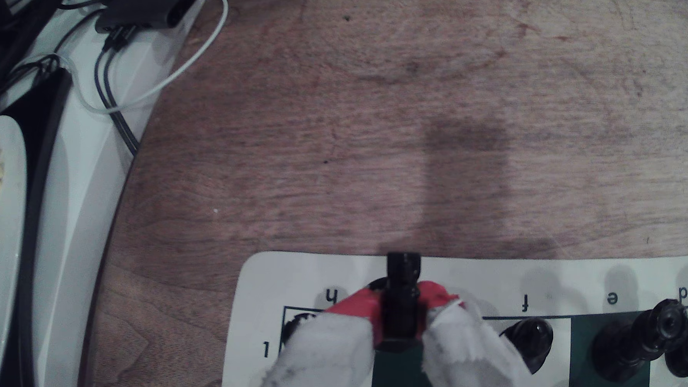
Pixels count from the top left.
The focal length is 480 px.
Guess how far pixel <602, 151> is from the lens. -> approximately 188 mm
Between pixel <568, 372> and pixel <124, 175>, which is further from where the shot was taken? -> pixel <124, 175>
Q: distance between pixel <602, 151> and pixel <119, 353>? -> approximately 247 mm
What depth does the camera see pixel <467, 218> at? -> approximately 189 mm
From the camera, how far is pixel <370, 233>? -> approximately 195 mm
